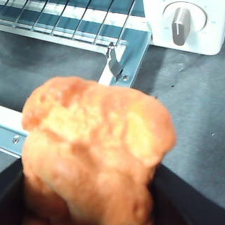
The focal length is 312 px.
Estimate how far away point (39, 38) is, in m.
0.398
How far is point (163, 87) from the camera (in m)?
0.331
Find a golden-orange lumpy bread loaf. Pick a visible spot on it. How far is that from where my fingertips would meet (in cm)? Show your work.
Where the fingertips would meet: at (87, 161), depth ~ 12.3 cm
Golden-orange lumpy bread loaf: at (97, 151), depth ~ 9.6 cm
Ahead = object depth - fingertip depth = 9.6 - 12.3 = -2.7 cm
Right of the fingertips ~ 0.3 cm
Down from the fingertips ~ -1.0 cm
Total distance = sqrt(ahead**2 + right**2 + down**2) = sqrt((-2.7)**2 + 0.3**2 + (-1.0)**2) = 2.9 cm
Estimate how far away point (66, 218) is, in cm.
9.9
